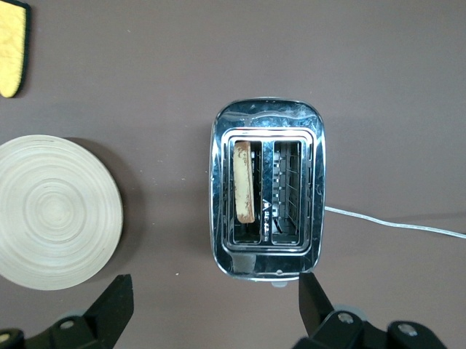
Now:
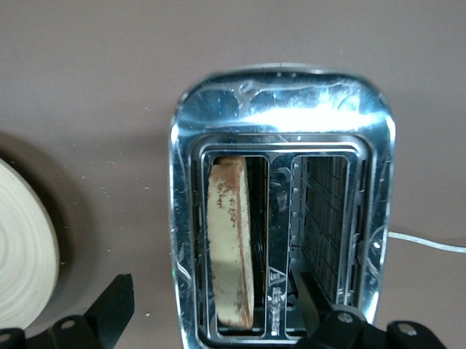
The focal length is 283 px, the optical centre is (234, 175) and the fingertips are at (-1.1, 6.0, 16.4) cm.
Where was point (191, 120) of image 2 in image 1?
[224, 122]
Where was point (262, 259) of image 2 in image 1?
[259, 194]
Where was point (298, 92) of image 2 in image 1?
[276, 109]
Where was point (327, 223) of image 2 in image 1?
[293, 181]
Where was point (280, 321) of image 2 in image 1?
[269, 232]
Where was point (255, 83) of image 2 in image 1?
[255, 105]
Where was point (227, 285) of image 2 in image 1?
[242, 192]
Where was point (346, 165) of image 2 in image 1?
[302, 146]
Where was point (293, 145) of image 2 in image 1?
[274, 135]
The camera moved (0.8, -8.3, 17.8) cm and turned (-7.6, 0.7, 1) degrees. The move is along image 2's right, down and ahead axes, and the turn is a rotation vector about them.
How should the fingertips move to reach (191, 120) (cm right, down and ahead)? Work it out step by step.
Same point in image 1: (224, 122)
Lens distortion: small
Without the rotation = (224, 122) rotated by (7.6, -0.7, -1) degrees = (219, 82)
Parallax in y = 82 - 120 = -38 px
Pixels from centre = 82 - 175 = -93 px
Depth = (focal length * move down - pixels from centre * move ahead) / parallax = (283 * (-8.3) - (-93) * 17.8) / (-38) = (-2348.9 - (-1655.4)) / (-38) = -693.5 / (-38) = 18.2 cm
Right of the camera = (x - centre x) * depth / focal length = (191 - 234) * 18.2 / 283 = -2.8 cm
Down from the camera = (y - centre y) * depth / focal length = (120 - 175) * 18.2 / 283 = -3.5 cm
Offset = (right, down, depth) - fingertips = (-2.8, -3.5, 18.2) - (-1.1, 6.0, 16.4) = (-1.7, -9.5, 1.8) cm
Would closing now pinch that exact spot? no
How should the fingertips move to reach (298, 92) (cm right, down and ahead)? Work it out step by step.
Same point in image 1: (276, 109)
Lens distortion: small, but there's too little parallax to triangulate reliably
Depth ~ 17.2 cm
Right of the camera = (x - centre x) * depth / focal length = (298 - 234) * 17.2 / 283 = 3.9 cm
Down from the camera = (y - centre y) * depth / focal length = (92 - 175) * 17.2 / 283 = -5.0 cm
Offset = (right, down, depth) - fingertips = (3.9, -5.0, 17.2) - (-1.1, 6.0, 16.4) = (5.0, -11.0, 0.8) cm
Would closing now pinch that exact spot? no
